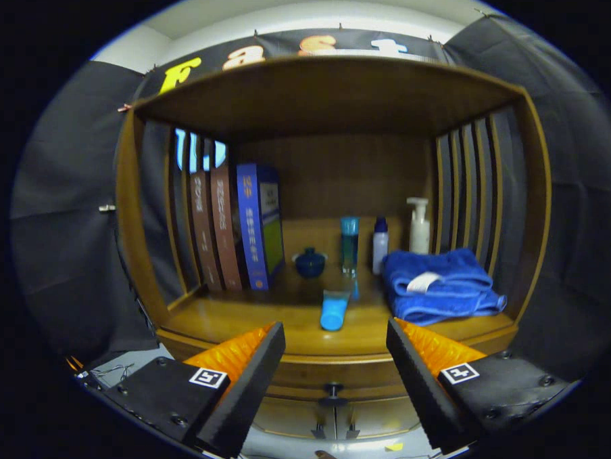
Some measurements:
Q1. Judging from the image, how far is the blue tube near [334, 311] from the spot at [288, 145]? Write "n/a" for anything that's not in the picture.
A1. 472 millimeters.

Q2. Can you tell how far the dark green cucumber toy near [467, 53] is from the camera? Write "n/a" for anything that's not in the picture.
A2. n/a

Q3. Locate a folded blue towel with one point. Write "n/a" for anything that's not in the picture.
A3. [439, 285]

